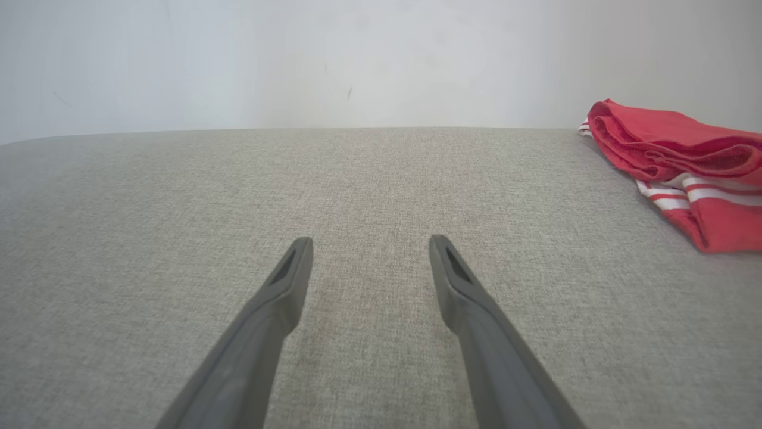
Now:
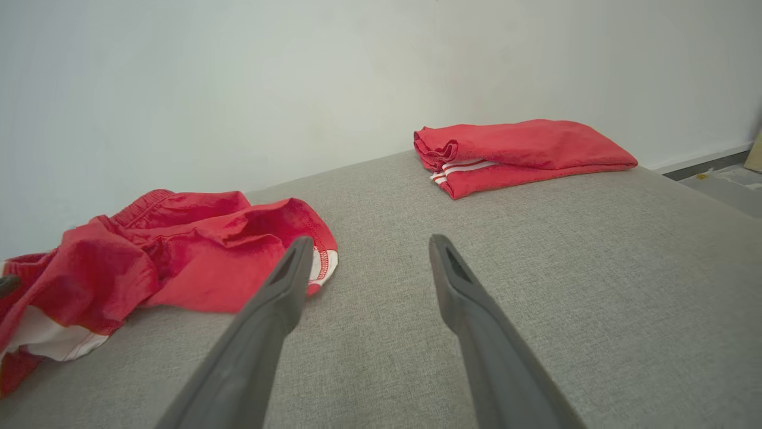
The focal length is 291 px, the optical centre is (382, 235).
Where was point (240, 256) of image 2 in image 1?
hidden
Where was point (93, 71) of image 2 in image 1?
out of view
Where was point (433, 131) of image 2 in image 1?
[626, 110]
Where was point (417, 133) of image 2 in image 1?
[603, 106]
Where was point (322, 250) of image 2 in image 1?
hidden
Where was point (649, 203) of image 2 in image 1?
out of view
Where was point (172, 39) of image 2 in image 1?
out of view
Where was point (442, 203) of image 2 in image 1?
[678, 252]
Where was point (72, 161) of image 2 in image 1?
[127, 33]
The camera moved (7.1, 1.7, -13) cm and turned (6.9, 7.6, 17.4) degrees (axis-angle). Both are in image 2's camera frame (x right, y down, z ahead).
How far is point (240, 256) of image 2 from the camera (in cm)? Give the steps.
Same point in image 1: hidden, so can't triangulate
Depth ≈ 23.5 cm
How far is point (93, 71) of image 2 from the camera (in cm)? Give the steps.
Same point in image 1: out of view, so can't triangulate
Depth ≈ 46.7 cm
